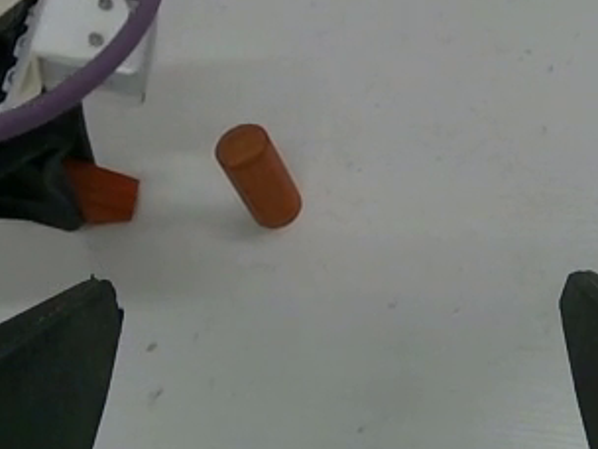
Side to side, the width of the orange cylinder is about 2.8 centimeters.
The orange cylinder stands 5.9 centimeters high.
